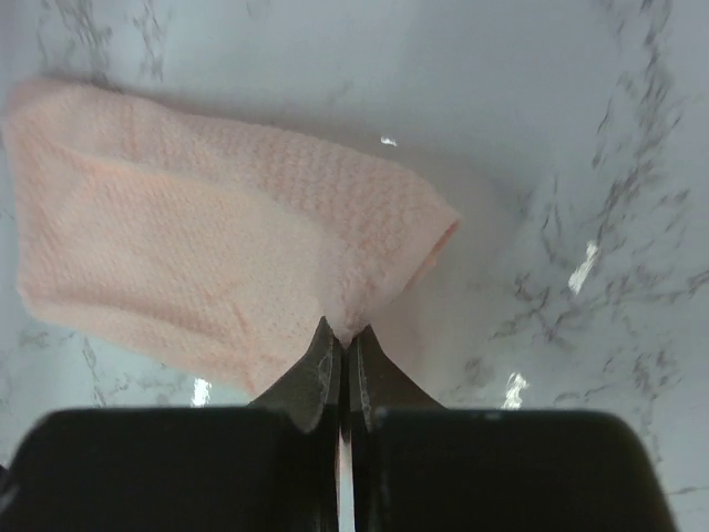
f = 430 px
### Work out whether the surface at (278, 131) or the surface at (563, 207) is the more distant one.
the surface at (278, 131)

### Which would the camera see as farther away: the surface at (289, 187) or the surface at (145, 202)?
the surface at (145, 202)

### How far back from the lens is the surface at (594, 227)? Use m. Roughly is fine.
roughly 0.15 m

### If I'm looking through this camera, how far away is the surface at (275, 193)? Use m. Roughly is fine.
roughly 0.17 m

### depth from camera for the surface at (686, 254)
Use m. Roughly is fine.
roughly 0.14 m

